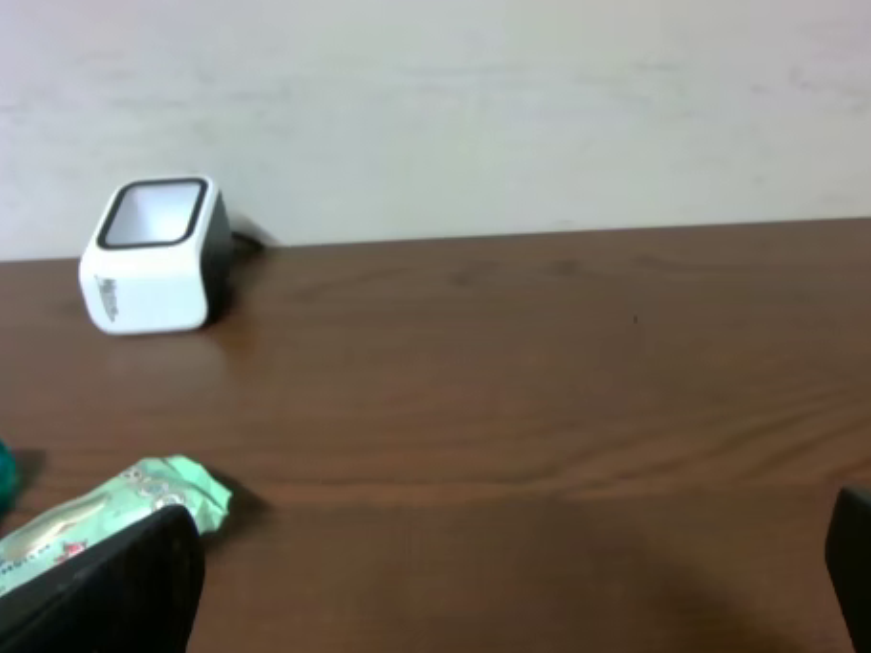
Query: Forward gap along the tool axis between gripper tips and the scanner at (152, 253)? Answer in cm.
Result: 34.6
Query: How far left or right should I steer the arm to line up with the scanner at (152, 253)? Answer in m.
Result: left 0.248
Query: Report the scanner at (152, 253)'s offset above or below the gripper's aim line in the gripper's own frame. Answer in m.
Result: down 0.062
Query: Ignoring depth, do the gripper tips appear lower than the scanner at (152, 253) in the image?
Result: yes
